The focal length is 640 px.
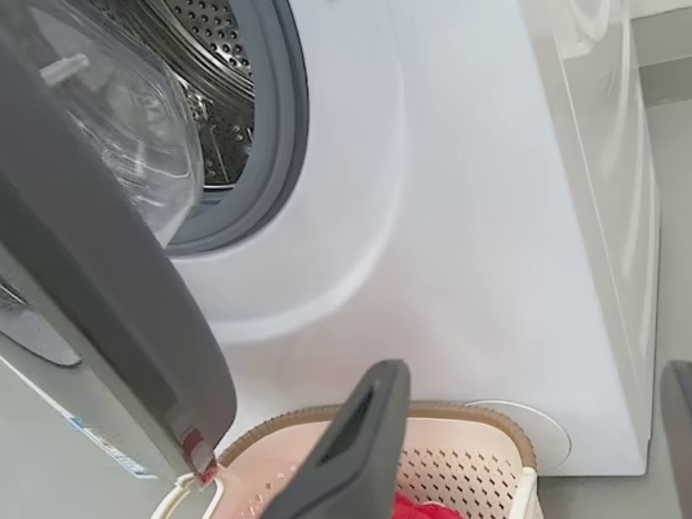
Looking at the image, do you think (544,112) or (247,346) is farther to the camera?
(247,346)

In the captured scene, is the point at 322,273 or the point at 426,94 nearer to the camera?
the point at 426,94

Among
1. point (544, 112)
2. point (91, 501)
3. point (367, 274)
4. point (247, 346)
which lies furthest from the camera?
point (91, 501)

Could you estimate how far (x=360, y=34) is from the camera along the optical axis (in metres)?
0.351

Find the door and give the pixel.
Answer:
[10,162]

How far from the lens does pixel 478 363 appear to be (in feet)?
1.498

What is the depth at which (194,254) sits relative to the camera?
0.528 metres

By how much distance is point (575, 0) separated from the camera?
1.285ft

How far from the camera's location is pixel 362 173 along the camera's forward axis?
0.408 meters

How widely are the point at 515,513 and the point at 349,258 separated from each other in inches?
7.96

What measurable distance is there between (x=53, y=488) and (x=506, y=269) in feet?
2.450

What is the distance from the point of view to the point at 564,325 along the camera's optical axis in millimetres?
402

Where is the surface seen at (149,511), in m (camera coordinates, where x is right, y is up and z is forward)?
(-0.214, -0.284, 0.776)

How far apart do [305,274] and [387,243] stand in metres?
0.091

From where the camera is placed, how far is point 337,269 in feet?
1.533

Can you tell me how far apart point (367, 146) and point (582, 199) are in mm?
134

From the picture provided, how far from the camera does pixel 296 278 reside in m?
0.494

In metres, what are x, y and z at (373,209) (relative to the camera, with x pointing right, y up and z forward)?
(0.018, 0.031, 0.418)
